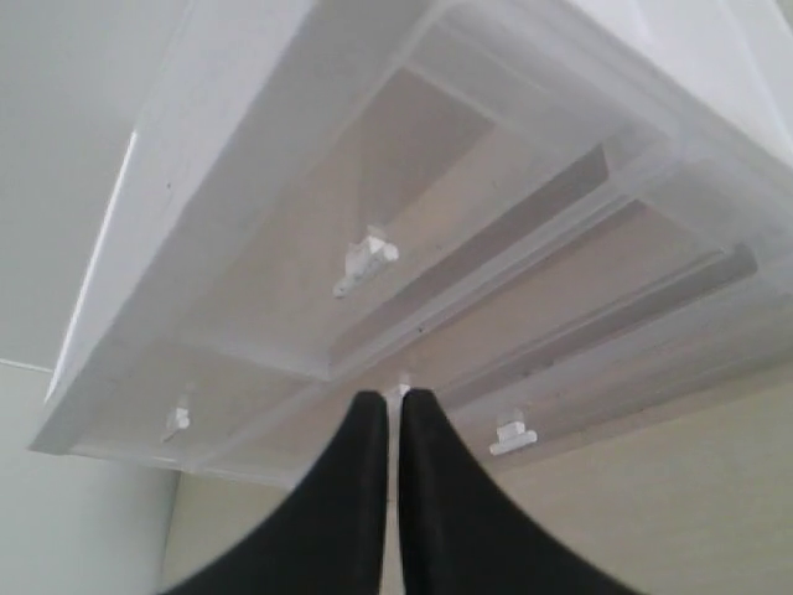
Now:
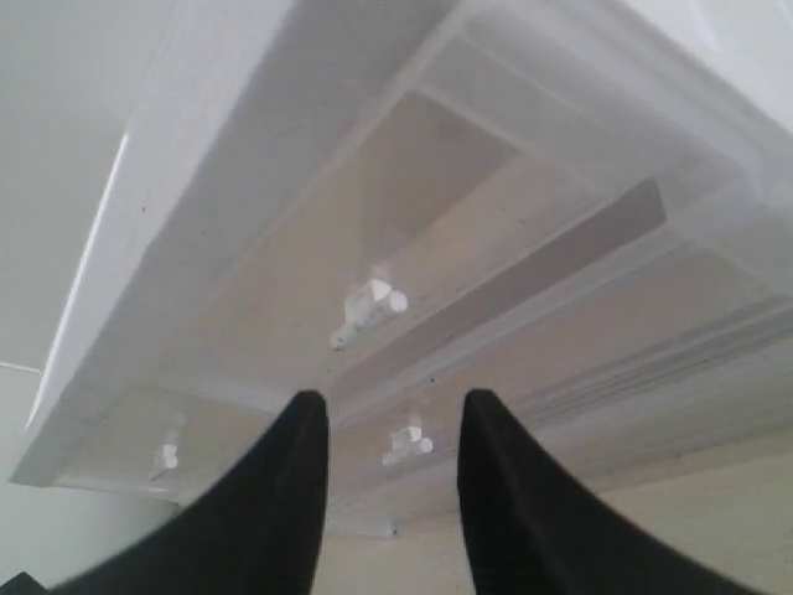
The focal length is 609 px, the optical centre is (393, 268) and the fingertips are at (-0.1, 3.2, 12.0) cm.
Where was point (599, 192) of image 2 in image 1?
[558, 157]
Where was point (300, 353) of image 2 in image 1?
[305, 308]
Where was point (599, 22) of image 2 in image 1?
[547, 14]
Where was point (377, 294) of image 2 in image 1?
[373, 248]
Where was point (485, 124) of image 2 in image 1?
[462, 98]
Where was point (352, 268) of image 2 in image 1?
[352, 227]
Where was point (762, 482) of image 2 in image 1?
[713, 428]
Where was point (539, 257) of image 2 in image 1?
[510, 216]
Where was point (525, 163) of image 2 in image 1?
[499, 135]
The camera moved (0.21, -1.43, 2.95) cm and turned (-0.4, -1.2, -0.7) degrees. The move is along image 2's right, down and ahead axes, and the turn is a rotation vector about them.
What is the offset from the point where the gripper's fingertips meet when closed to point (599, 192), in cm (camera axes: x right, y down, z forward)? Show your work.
In image 1: (558, 157)
Lens distortion: small
Corrected for the turn = (558, 157) rotated by (0.4, 1.2, 0.7) degrees = (573, 154)
Shift in y = 154 - 192 = -38 px
Pixels from centre = 154 - 268 = -114 px
Depth = (focal length × move down - pixels from centre × move ahead) / shift = (609 × (-1.43) - (-114) × 2.95) / (-38) = (-870.87 - (-336.3)) / (-38) = -534.57 / (-38) = 14.1 cm
Right of the camera = (x - centre x) × depth / focal length = (599 - 393) × 14.1 / 609 = 4.8 cm
Down from the camera = (y - centre y) × depth / focal length = (192 - 268) × 14.1 / 609 = -1.8 cm
Offset = (right, down, depth) - fingertips = (4.8, -1.8, 14.1) - (-0.1, 3.2, 12.0) = (4.9, -5.0, 2.1) cm
Would the fingertips close on that exact spot? no
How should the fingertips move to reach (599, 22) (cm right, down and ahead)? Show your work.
In image 1: (547, 14)
Lens distortion: small
Corrected for the turn = (547, 14) rotated by (0.4, 1.2, 0.7) degrees = (564, 10)
Shift in x = 564 - 599 = -35 px
Pixels from centre = 564 - 393 = 171 px
Depth = (focal length × move right - pixels from centre × move ahead) / shift = (609 × 0.21 - 171 × 2.95) / (-35) = (127.89 - 504.45) / (-35) = -376.56 / (-35) = 10.8 cm
Right of the camera = (x - centre x) × depth / focal length = (599 - 393) × 10.8 / 609 = 3.7 cm
Down from the camera = (y - centre y) × depth / focal length = (22 - 268) × 10.8 / 609 = -4.4 cm
Offset = (right, down, depth) - fingertips = (3.7, -4.4, 10.8) - (-0.1, 3.2, 12.0) = (3.8, -7.6, -1.2) cm
Would the fingertips close on that exact spot? no
